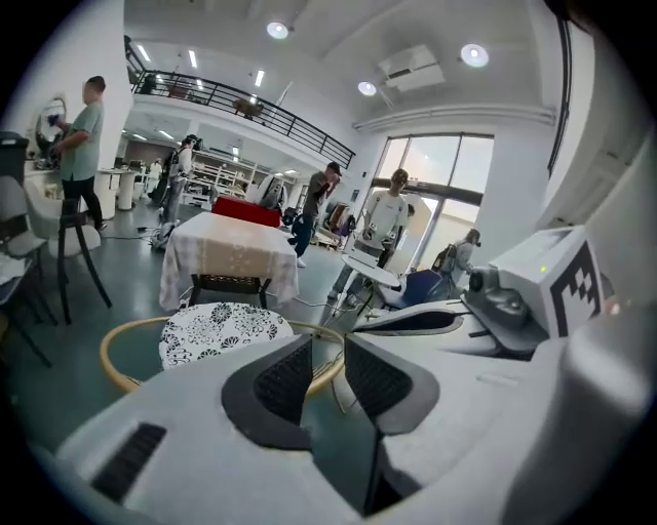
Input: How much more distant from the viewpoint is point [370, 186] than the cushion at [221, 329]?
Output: In this image, point [370, 186] is behind the cushion at [221, 329] by roughly 4.44 m.
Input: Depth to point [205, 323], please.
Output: From the lens, point [205, 323] is about 0.42 m away.
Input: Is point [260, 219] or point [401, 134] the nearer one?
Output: Depth-wise, of point [260, 219] and point [401, 134], the nearer is point [260, 219].
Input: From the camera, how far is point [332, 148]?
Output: Point [332, 148] is at a depth of 4.74 m.
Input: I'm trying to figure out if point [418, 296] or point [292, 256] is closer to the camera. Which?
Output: For point [418, 296] versus point [292, 256], closer to the camera is point [292, 256].
